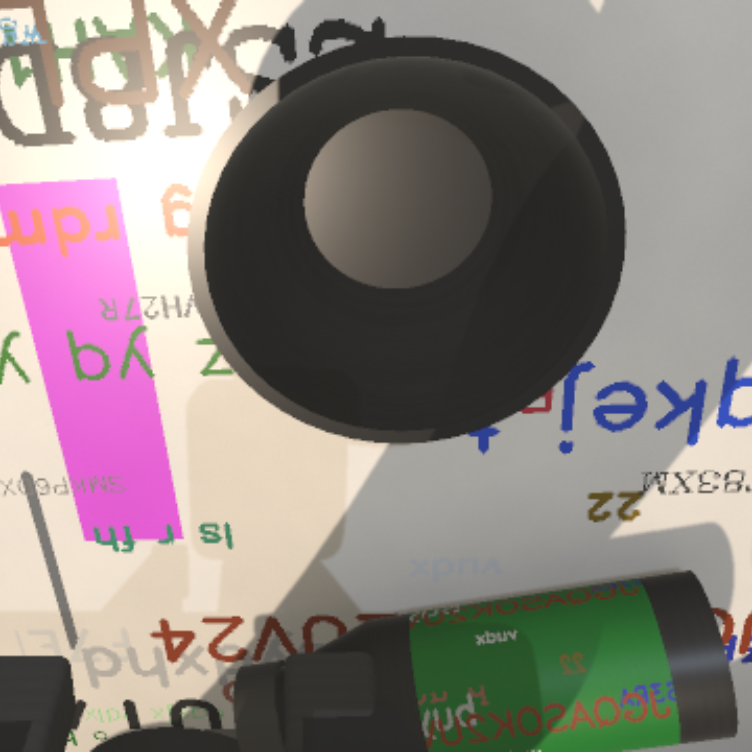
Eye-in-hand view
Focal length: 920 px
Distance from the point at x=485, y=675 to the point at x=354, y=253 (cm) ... 12.2
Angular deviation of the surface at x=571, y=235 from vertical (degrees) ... 25
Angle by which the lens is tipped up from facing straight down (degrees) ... 30
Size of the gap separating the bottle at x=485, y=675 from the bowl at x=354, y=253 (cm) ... 7.9
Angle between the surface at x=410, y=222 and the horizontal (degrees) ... 0
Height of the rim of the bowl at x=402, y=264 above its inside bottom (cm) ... 3.7
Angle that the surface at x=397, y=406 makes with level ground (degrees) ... 71
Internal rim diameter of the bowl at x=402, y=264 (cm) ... 8.3
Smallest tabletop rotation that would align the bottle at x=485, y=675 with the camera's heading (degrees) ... 78
